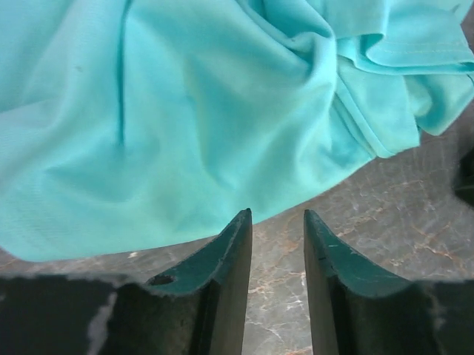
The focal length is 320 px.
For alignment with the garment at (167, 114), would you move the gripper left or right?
The garment at (167, 114) is positioned to the gripper's left.

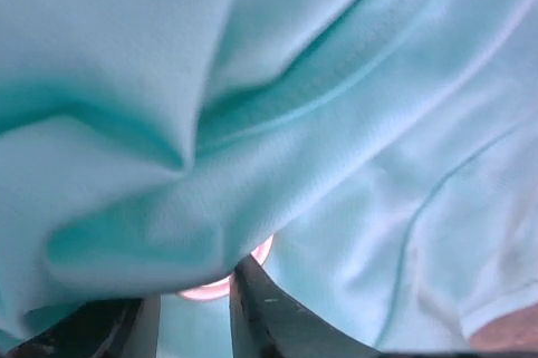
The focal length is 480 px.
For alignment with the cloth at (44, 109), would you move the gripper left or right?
The cloth at (44, 109) is positioned to the gripper's left.

